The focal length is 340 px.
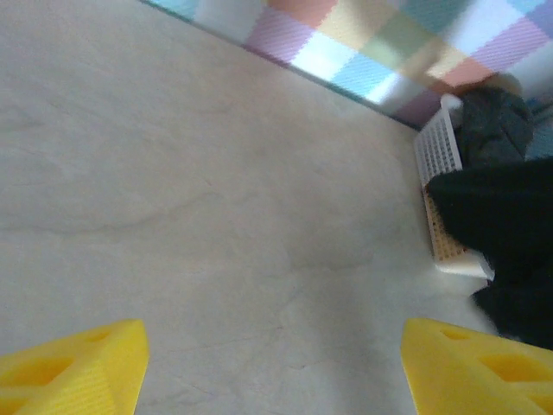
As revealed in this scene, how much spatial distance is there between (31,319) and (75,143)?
0.597 ft

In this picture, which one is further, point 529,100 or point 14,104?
point 529,100

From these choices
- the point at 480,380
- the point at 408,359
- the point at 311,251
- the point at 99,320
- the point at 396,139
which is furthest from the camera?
the point at 396,139

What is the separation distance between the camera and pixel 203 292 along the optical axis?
380mm

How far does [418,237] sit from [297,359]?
0.331m

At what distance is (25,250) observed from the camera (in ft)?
1.019

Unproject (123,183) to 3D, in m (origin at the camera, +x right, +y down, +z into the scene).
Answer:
(-0.165, -0.028, 0.377)

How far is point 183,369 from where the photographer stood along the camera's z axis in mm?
343

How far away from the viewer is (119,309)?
0.333 metres

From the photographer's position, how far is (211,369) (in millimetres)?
356

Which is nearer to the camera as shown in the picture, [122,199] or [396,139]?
[122,199]

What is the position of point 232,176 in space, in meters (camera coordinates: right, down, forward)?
(-0.053, -0.042, 0.452)

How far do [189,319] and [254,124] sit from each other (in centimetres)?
28.8

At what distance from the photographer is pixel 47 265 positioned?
0.315 meters

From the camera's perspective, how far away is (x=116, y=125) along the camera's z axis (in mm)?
396

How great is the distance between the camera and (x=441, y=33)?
0.540m

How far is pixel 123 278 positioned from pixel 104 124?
0.587 feet
